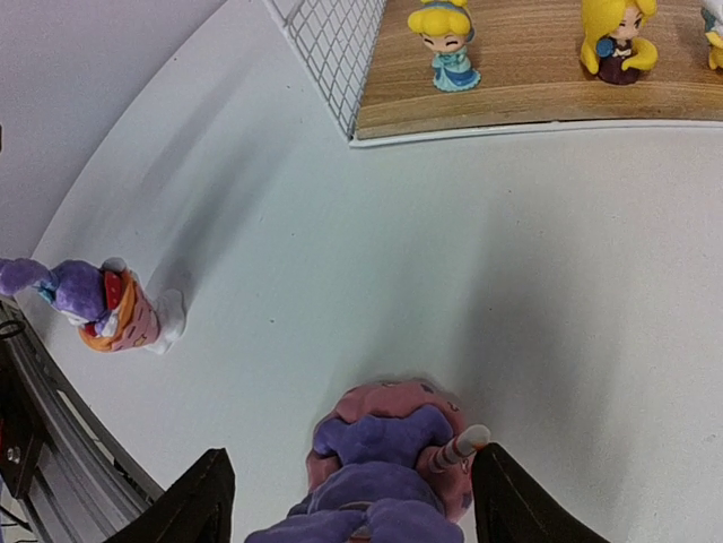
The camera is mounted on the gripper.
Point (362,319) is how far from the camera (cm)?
16.1 centimeters
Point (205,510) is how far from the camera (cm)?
6.3 centimeters
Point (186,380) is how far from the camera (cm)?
18.4 centimeters
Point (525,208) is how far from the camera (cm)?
15.3 centimeters
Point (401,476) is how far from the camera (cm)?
8.9 centimeters
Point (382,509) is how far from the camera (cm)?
6.1 centimeters
